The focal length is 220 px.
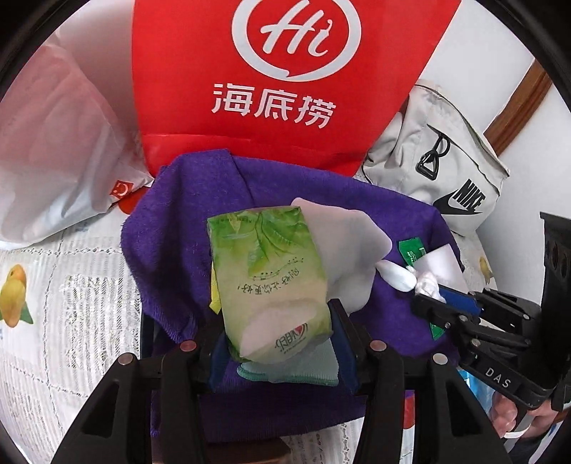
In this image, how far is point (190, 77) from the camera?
0.110 metres

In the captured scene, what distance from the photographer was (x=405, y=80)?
0.394ft

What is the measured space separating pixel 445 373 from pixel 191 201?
0.190m

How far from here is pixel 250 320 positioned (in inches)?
3.50

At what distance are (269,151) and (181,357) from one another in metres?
0.174

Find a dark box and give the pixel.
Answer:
(246, 453)

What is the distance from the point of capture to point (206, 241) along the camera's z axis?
0.539 feet

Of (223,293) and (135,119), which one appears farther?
(135,119)

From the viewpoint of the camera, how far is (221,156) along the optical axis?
168mm

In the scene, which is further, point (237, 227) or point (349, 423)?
point (349, 423)

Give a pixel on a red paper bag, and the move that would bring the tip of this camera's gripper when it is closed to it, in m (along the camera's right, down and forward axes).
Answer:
[286, 71], offset (0.003, -0.158, -0.014)

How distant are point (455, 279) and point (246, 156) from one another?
25.7 cm

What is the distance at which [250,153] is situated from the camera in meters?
0.183

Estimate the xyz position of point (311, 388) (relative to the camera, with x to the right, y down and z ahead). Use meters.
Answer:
(0.021, 0.099, 0.132)

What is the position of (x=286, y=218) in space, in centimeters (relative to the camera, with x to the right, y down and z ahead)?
(0.3, -1.6, 11.8)

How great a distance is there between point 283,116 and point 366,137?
3.32 inches

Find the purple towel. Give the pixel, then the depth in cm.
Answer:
(171, 228), 14.3 cm

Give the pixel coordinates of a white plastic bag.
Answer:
(54,143)

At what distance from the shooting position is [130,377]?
5.2 centimetres

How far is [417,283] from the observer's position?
15.8 cm

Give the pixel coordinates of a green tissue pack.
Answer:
(268, 281)

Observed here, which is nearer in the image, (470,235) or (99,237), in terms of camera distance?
(99,237)
